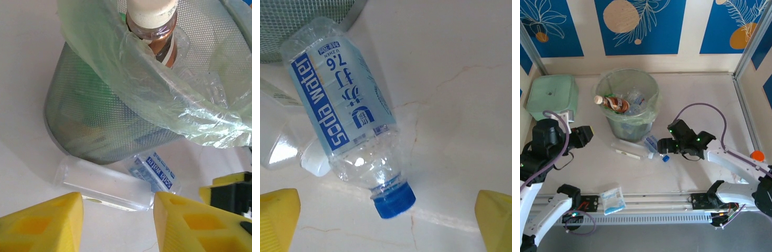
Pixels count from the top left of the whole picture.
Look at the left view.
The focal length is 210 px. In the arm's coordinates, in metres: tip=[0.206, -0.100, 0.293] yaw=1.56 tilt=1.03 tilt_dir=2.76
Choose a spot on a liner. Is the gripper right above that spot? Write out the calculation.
Liner: pixel (198, 115)
Where the gripper would land: (23, 222)
Offset right in the image: about 0.079 m
Offset up in the image: about 0.071 m
Image right, in the arm's axes = (cos(yaw), sin(yaw)) = (cos(1.56), sin(1.56)) = (0.011, 1.000)
Image up, in the arm's axes = (-sin(yaw), cos(yaw)) = (-1.000, 0.011)
Move = offset right * image right + offset up * image up = 0.079 * (0.011, 1.000) + 0.071 * (-1.000, 0.011) = (-0.070, 0.080) m
New position = tip + move = (0.206, -0.100) + (-0.070, 0.080) = (0.136, -0.020) m
Distance to move = sqrt((-0.070)^2 + 0.080^2) = 0.106 m
Lined up (within 0.02 m)? 0.106 >= 0.02, so no
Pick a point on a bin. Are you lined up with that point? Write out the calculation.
Bin: pixel (93, 121)
Where the gripper would land: (23, 222)
Offset right in the image: about 0.042 m
Offset up in the image: about 0.114 m
Image right, in the arm's axes = (cos(yaw), sin(yaw)) = (cos(1.56), sin(1.56)) = (0.011, 1.000)
Image up, in the arm's axes = (-sin(yaw), cos(yaw)) = (-1.000, 0.011)
Move = offset right * image right + offset up * image up = 0.042 * (0.011, 1.000) + 0.114 * (-1.000, 0.011) = (-0.114, 0.043) m
New position = tip + move = (0.206, -0.100) + (-0.114, 0.043) = (0.092, -0.057) m
Distance to move = sqrt((-0.114)^2 + 0.043^2) = 0.122 m
Lined up (within 0.02 m)? 0.122 >= 0.02, so no
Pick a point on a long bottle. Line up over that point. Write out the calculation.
Long bottle: pixel (104, 181)
Where the gripper would land: (23, 222)
Offset right in the image: about 0.121 m
Offset up in the image: about 0.070 m
Image right, in the arm's axes = (cos(yaw), sin(yaw)) = (cos(1.56), sin(1.56)) = (0.011, 1.000)
Image up, in the arm's axes = (-sin(yaw), cos(yaw)) = (-1.000, 0.011)
Move = offset right * image right + offset up * image up = 0.121 * (0.011, 1.000) + 0.070 * (-1.000, 0.011) = (-0.069, 0.122) m
New position = tip + move = (0.206, -0.100) + (-0.069, 0.122) = (0.137, 0.022) m
Distance to move = sqrt((-0.069)^2 + 0.122^2) = 0.140 m
Lined up before moving (within 0.02 m)? 0.140 >= 0.02, so no
